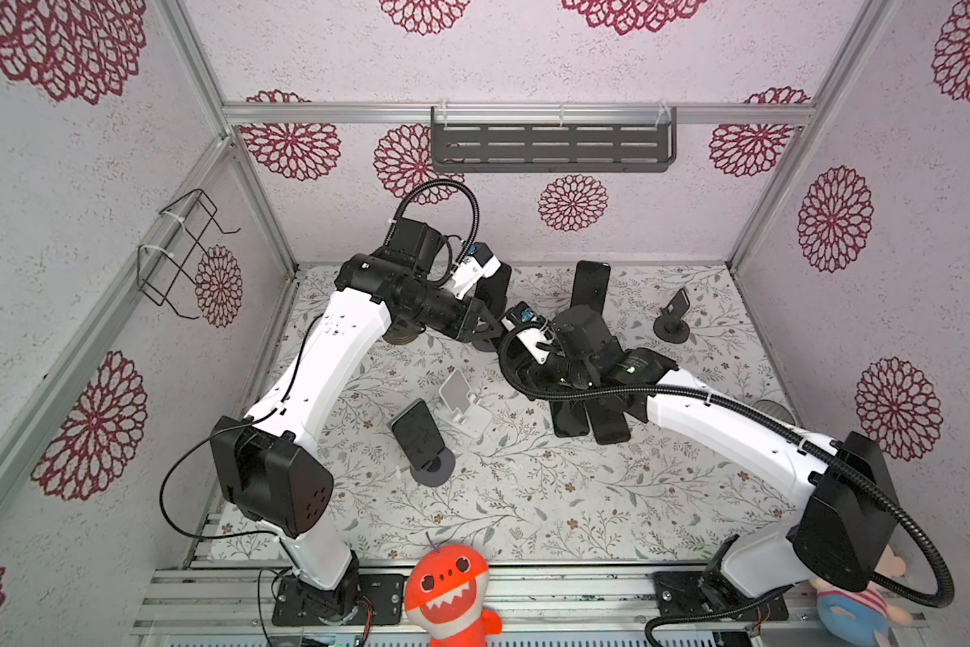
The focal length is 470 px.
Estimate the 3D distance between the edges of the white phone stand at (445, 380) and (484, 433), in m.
0.151
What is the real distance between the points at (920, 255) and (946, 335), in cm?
12.9
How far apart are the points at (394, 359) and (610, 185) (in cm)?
64.3
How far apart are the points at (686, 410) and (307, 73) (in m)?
0.886
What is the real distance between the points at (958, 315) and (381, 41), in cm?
103.0
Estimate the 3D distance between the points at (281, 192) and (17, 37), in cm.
55.9
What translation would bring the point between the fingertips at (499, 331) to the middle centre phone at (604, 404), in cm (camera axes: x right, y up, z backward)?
13.2, -8.7, 15.4
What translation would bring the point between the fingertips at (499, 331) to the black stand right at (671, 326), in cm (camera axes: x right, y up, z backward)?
39.7, -0.4, -32.1
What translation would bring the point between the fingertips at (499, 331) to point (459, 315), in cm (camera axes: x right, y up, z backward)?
-5.9, 2.6, 8.1
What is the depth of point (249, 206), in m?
1.091
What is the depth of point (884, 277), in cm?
82.1
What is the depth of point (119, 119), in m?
0.707
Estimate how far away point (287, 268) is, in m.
1.251
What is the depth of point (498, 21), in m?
0.832
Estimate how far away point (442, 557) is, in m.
0.723
